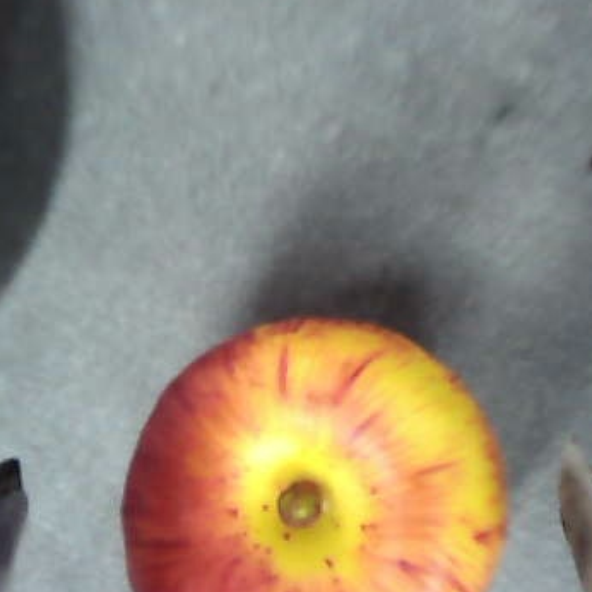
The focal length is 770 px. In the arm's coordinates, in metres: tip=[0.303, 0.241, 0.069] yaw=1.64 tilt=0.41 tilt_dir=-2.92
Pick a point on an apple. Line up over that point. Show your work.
Apple: pixel (315, 502)
Where the gripper would land: (300, 481)
Error right in the image ≈ 0.003 m
Error up in the image ≈ -0.003 m
Image right, in the arm's axes = (cos(yaw), sin(yaw)) = (cos(1.64), sin(1.64)) = (-0.069, 0.998)
Image up, in the arm's axes = (-sin(yaw), cos(yaw)) = (-0.998, -0.069)
Move = error right × image right + error up × image up = 0.003 × (-0.069, 0.998) + (-0.003) × (-0.998, -0.069) = (0.003, 0.003) m
New position = tip + move = (0.303, 0.241) + (0.003, 0.003) = (0.306, 0.244) m
Distance to move = √(0.003² + 0.003²) = 0.004 m
Lined up already (within 0.02 m)? 0.004 < 0.02, so yes
